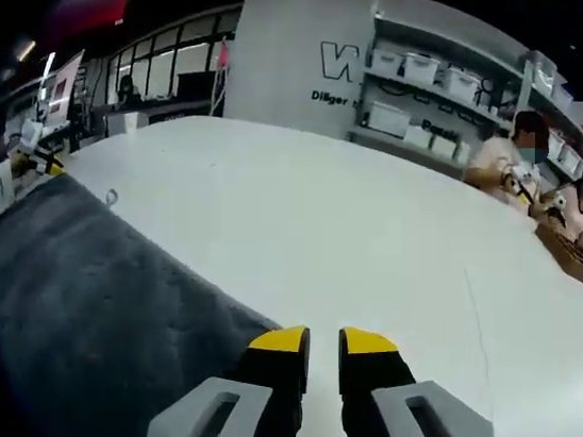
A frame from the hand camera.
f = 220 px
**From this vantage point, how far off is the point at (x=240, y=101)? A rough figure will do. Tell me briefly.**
The depth at the point at (x=240, y=101) is 2.6 m.

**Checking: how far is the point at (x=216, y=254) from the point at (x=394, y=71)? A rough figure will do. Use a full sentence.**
distance from the point at (x=216, y=254) to the point at (x=394, y=71) is roughly 2.1 m

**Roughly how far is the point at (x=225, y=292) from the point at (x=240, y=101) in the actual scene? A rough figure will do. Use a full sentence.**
The distance from the point at (x=225, y=292) to the point at (x=240, y=101) is 2.9 m.

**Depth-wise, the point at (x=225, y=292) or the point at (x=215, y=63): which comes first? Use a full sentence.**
Between the point at (x=225, y=292) and the point at (x=215, y=63), the lens is nearest to the point at (x=225, y=292).

